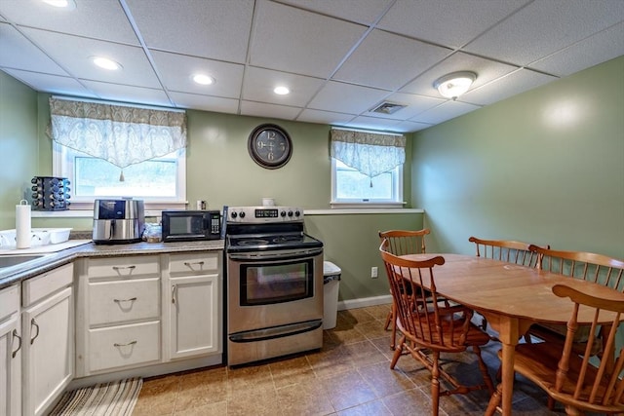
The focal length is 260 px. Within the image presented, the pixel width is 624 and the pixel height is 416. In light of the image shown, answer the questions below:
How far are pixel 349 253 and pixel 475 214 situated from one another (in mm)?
1424

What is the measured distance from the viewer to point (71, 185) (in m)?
2.37

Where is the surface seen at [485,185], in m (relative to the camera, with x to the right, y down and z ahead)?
(1.76, -0.23, 2.62)

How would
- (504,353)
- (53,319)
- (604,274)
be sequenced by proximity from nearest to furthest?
(504,353), (53,319), (604,274)

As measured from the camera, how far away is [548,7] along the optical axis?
129 cm

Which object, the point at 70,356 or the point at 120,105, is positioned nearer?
the point at 70,356

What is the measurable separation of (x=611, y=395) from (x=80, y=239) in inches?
136

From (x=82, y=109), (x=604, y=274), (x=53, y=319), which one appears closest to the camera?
(x=53, y=319)

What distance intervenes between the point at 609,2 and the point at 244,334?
2872mm

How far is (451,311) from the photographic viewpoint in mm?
1703

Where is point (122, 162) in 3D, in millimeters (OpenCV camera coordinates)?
(-1787, -432, 2436)

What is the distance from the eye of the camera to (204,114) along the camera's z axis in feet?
8.86

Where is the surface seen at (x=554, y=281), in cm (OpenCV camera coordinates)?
(154, 46, 164)

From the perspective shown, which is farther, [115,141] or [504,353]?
[115,141]

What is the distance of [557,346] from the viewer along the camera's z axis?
145 centimetres

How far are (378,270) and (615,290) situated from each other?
2.05 m

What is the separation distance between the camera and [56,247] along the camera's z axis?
5.91ft

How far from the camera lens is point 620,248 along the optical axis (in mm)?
1730

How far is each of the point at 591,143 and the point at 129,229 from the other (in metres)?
3.53

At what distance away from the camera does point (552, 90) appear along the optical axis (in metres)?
2.06

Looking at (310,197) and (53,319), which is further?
(310,197)

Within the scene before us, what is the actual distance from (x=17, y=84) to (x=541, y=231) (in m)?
4.38

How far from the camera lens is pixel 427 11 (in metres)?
1.31
